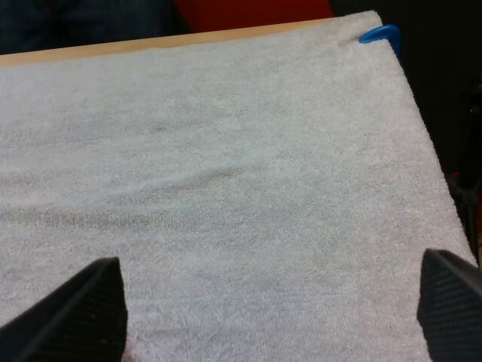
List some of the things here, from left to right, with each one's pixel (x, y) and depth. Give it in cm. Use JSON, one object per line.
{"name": "white towel", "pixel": [279, 197], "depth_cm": 42.7}
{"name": "blue plastic clip", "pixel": [392, 33], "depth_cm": 59.7}

